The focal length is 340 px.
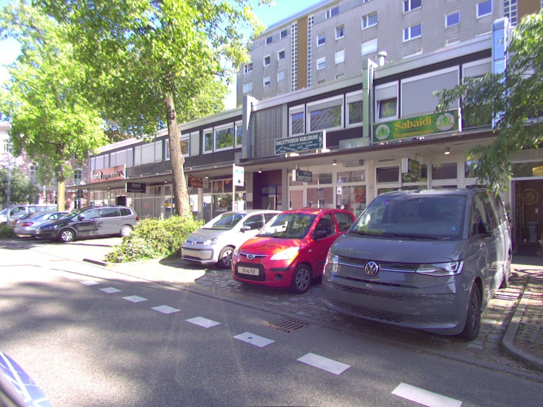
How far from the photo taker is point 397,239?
4.38 metres

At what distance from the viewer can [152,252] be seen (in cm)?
1032

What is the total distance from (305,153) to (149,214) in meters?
15.4

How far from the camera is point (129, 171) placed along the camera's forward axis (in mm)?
28981

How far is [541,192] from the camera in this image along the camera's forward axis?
11.7m

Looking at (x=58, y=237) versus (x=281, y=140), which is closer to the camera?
(x=281, y=140)

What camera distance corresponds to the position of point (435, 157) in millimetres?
12546

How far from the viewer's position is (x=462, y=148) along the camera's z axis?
38.1 ft

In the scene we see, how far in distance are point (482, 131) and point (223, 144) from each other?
669 inches

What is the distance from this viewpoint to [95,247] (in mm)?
14517

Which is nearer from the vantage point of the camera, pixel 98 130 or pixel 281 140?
pixel 281 140

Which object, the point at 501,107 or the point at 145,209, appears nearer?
the point at 501,107

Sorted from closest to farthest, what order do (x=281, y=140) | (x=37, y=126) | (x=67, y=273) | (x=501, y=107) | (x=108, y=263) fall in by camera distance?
(x=501, y=107) → (x=67, y=273) → (x=108, y=263) → (x=281, y=140) → (x=37, y=126)

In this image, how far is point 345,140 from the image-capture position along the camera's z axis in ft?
47.9

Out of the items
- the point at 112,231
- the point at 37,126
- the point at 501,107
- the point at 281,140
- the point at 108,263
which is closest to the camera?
the point at 501,107

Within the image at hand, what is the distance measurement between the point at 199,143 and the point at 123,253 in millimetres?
13251

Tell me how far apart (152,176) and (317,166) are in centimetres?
1542

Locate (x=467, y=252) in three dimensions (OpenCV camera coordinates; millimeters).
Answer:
(2238, 540, 3796)

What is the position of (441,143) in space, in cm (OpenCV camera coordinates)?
(552, -188, 1083)

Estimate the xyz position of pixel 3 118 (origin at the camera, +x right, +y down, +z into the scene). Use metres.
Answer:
(-17.61, -5.46, 22.81)

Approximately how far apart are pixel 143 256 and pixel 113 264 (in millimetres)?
883

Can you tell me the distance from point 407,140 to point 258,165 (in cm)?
700

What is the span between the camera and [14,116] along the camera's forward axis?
18658 mm
